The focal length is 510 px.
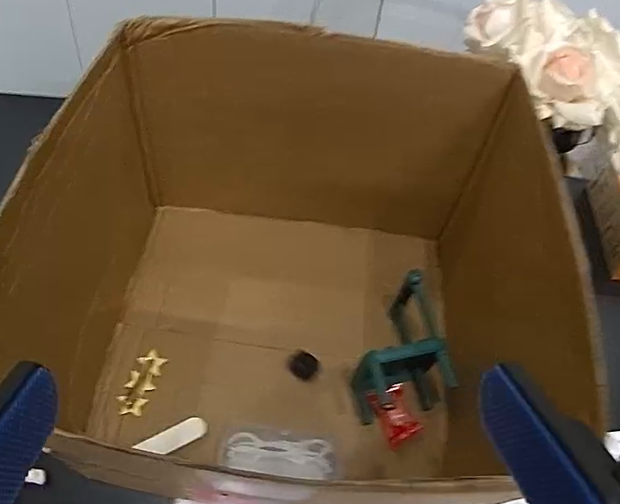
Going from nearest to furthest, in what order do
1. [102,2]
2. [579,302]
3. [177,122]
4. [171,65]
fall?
1. [579,302]
2. [171,65]
3. [177,122]
4. [102,2]

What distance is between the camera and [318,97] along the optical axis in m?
0.360

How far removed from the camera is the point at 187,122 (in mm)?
386

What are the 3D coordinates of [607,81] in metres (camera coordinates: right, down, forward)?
(0.249, -0.135, 0.347)

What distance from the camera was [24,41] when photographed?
4.095ft

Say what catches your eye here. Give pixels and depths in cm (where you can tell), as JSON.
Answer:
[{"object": "open cardboard box", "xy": [299, 136], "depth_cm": 39.2}, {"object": "white stick", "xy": [169, 435], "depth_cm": 35.0}, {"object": "green toy chair", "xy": [409, 357], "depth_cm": 35.6}, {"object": "clear plastic case", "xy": [278, 451]}, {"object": "red wrapper", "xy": [395, 410]}]

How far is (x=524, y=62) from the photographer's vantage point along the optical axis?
0.363 m

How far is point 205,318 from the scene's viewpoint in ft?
1.372

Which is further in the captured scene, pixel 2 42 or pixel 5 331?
pixel 2 42

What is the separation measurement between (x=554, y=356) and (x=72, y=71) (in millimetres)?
1527

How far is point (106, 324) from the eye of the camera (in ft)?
1.258

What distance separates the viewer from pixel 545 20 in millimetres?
358

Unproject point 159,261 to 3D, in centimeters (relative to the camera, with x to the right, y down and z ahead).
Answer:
(-13.7, 0.9, 44.6)

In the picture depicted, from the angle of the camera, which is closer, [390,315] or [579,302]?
[579,302]

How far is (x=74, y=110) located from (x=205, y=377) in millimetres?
228

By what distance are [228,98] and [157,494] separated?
0.304m

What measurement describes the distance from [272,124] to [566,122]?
242 millimetres

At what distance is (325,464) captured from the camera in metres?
0.351
